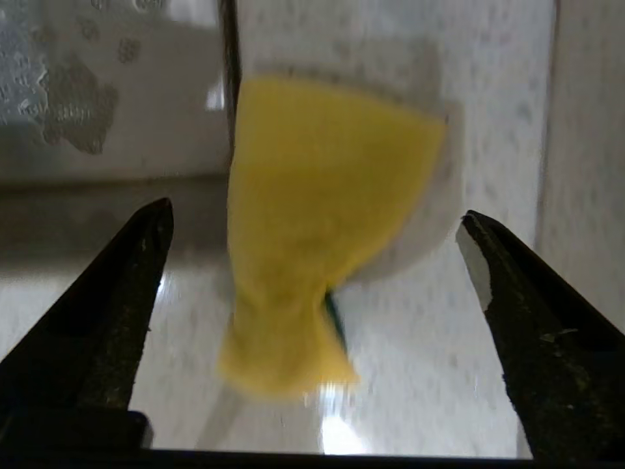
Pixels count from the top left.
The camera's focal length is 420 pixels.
The yellow sponge at column 311, row 163 is at a depth of 12.4 centimeters.
Going straight from pixel column 244, row 281 to the yellow sponge at column 311, row 163 covers 4.0 centimeters.
The image puts pixel column 244, row 281 at a depth of 12.6 centimeters.
